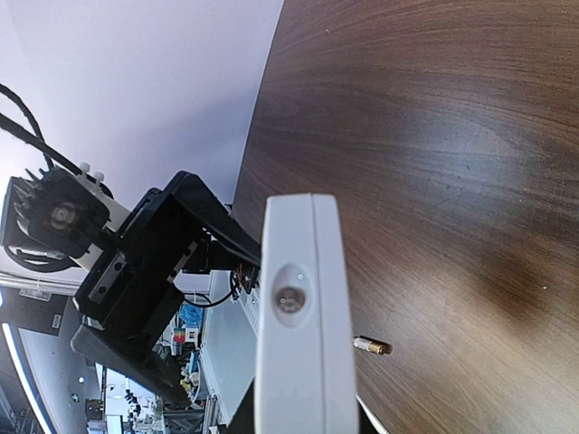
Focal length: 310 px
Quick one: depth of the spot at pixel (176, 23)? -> ~23.5 in
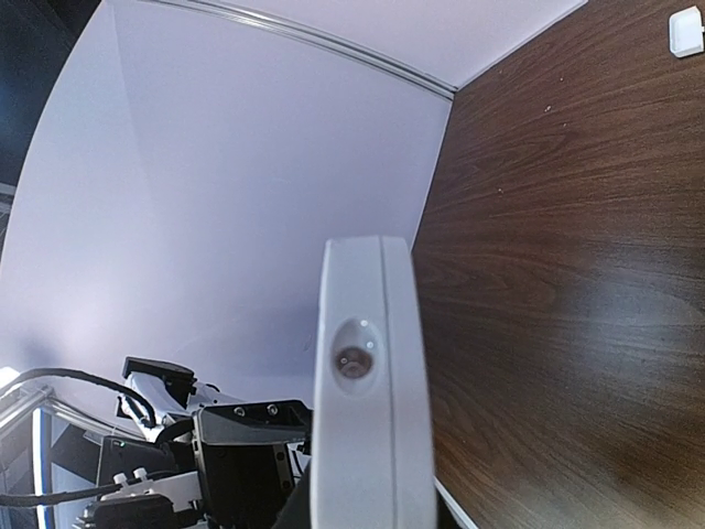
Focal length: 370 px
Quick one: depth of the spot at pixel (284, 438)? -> ~6.1 in
